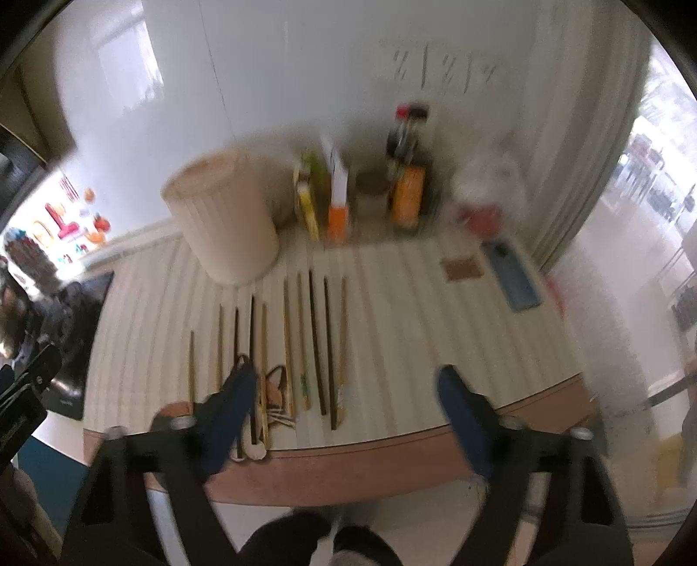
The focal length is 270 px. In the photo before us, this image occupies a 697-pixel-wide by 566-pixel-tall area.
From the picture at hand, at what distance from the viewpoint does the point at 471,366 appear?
0.358m

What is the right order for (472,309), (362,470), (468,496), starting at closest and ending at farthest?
(362,470)
(472,309)
(468,496)

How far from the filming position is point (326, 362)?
0.374 m

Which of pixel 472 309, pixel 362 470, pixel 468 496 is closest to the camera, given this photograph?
pixel 362 470

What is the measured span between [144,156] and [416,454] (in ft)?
2.228

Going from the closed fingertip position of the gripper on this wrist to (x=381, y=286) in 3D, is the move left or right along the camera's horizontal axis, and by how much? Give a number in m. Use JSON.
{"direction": "right", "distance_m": 0.053}

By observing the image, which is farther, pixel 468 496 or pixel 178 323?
pixel 468 496

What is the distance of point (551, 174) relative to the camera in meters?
0.389

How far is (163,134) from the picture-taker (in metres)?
0.332

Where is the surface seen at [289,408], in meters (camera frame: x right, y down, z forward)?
(-0.081, 0.153, 0.342)

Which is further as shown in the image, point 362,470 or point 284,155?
point 284,155

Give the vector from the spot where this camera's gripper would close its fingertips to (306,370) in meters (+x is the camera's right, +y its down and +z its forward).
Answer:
(-0.060, 0.067, 0.239)

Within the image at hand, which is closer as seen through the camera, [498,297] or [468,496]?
[498,297]

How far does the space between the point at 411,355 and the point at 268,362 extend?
0.681ft

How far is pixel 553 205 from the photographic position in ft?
1.465

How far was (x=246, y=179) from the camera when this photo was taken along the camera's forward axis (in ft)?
1.080

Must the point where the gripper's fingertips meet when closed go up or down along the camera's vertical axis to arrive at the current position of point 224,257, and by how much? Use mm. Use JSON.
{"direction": "up", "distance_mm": 96}

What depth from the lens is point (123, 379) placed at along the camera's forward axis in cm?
35.5

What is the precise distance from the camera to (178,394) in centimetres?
34.7

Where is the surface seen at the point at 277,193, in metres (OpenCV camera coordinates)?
(-0.134, -0.195, 0.470)

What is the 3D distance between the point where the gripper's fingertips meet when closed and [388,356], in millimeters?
256

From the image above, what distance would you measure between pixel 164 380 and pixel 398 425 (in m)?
0.373

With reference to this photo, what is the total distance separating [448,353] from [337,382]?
0.165 meters

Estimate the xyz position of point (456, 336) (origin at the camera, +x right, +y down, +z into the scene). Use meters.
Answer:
(0.164, 0.060, 0.383)

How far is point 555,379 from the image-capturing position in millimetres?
334

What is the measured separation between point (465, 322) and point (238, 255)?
368mm

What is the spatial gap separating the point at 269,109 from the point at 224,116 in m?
0.081
